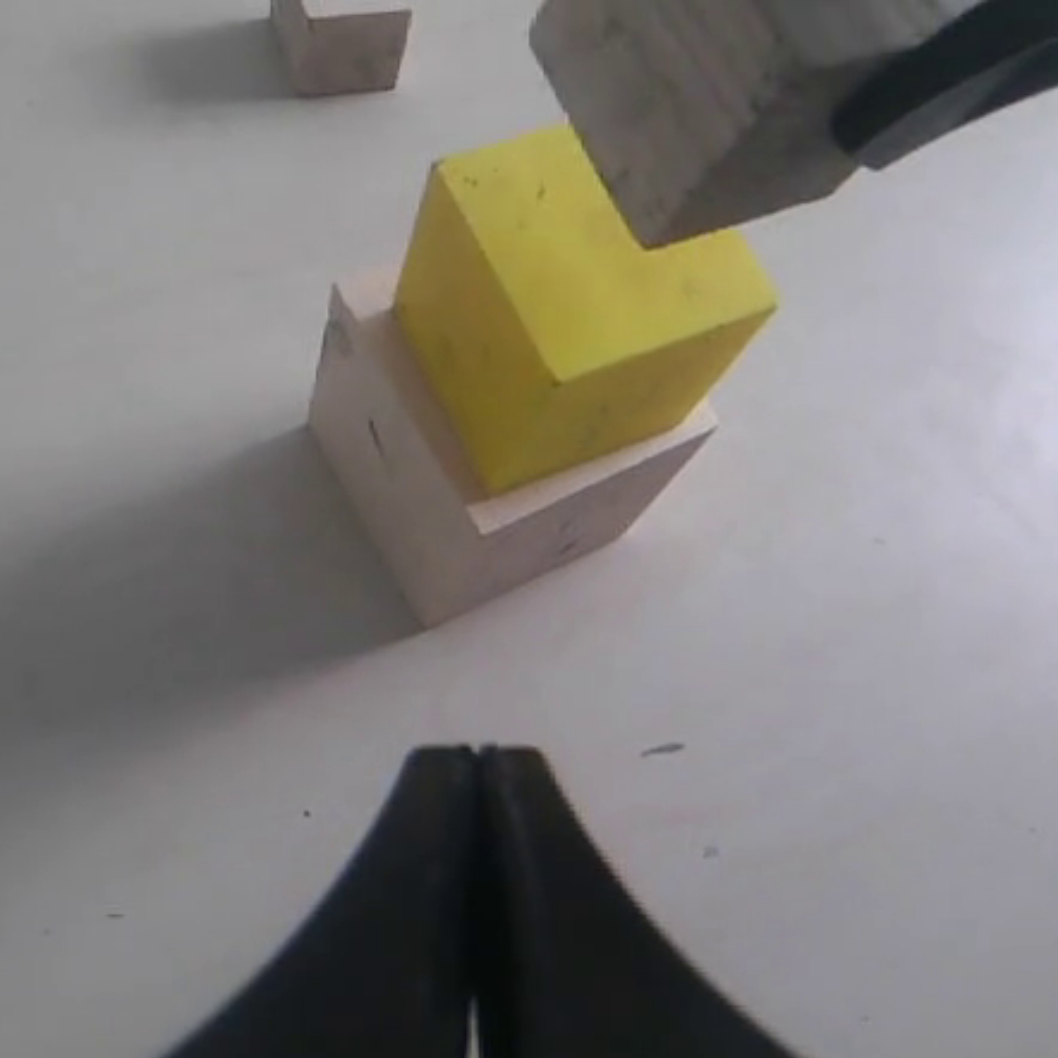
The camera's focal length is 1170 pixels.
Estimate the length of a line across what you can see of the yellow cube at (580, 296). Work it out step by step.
True span ~ 8.2 cm
Opposite edges: (505, 144), (650, 435)
Apparent span = sqrt((650 - 505)**2 + (435 - 144)**2) = 325 px
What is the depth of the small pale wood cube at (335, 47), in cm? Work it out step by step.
True span ~ 4.4 cm
Opposite edges: (283, 47), (405, 47)
Apparent span = 405 - 283 = 122 px
Distance = focal length * true span / apparent span = 1170 * 4.4 / 122 = 42.2 cm
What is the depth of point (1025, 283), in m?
0.479
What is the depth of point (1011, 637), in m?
0.408
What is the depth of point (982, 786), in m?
0.382
